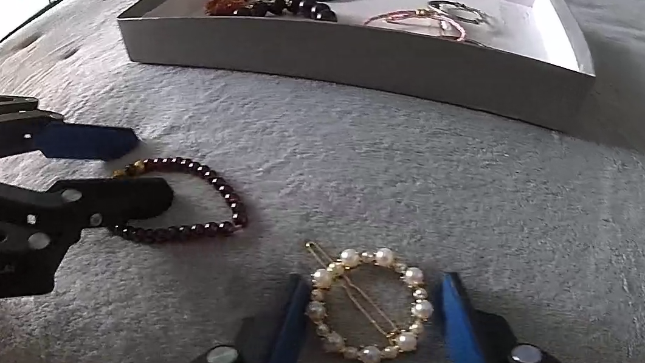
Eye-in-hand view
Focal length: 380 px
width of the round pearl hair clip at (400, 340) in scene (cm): 4
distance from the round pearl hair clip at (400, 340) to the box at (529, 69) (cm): 13
